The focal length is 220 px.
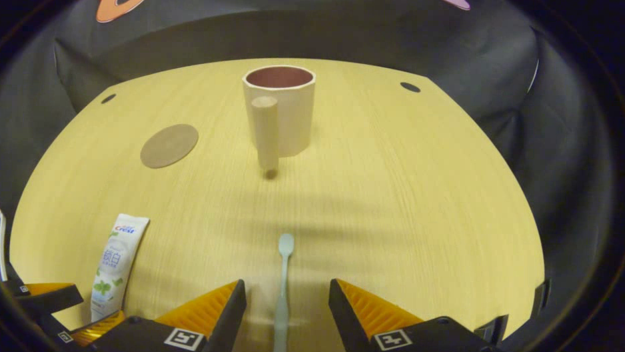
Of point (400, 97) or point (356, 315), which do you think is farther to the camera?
point (400, 97)

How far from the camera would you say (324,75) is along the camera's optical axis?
0.439 metres

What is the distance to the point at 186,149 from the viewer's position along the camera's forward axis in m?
0.262

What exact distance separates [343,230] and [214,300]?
0.446 feet

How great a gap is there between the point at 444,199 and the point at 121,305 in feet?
1.275

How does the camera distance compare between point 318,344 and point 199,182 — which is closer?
point 318,344

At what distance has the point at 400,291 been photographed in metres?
0.162

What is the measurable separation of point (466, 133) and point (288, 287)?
437 millimetres

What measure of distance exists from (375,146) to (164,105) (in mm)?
397

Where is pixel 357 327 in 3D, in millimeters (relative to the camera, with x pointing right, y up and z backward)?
(25, -80, -79)

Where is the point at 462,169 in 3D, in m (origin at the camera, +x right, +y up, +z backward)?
(0.230, 0.022, -0.281)

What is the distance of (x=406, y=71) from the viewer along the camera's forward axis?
574mm

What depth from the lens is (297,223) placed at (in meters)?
0.202

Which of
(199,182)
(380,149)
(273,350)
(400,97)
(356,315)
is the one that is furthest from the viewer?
(400,97)

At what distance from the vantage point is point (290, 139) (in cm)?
24.6

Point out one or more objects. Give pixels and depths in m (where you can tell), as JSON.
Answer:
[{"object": "toothpaste tube", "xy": [117, 266], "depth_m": 0.131}, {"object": "toothbrush", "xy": [281, 313], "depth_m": 0.141}, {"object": "coaster", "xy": [169, 145], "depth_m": 0.267}, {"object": "cup", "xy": [281, 116]}]

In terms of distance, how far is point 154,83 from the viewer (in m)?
0.435

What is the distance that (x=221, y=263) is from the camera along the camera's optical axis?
0.548 feet
